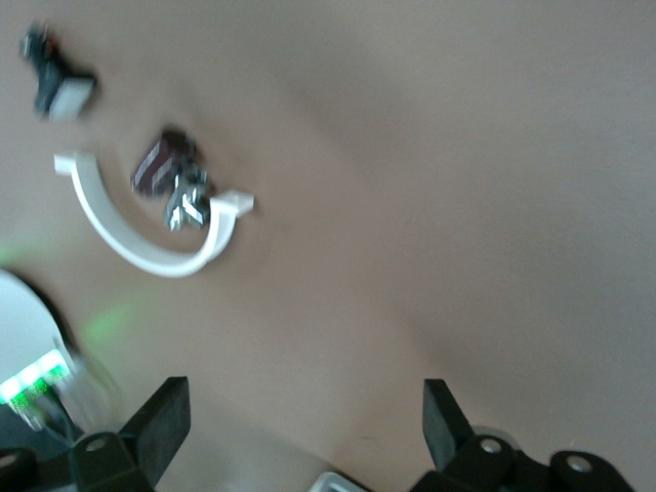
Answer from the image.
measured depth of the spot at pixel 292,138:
11.3 in
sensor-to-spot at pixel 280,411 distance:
17.3 in
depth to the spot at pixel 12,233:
18.6 in
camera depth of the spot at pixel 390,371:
13.9 in
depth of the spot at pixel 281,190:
12.2 in
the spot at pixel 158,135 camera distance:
13.0 in
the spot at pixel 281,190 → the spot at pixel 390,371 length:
7.3 in
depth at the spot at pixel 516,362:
11.9 in
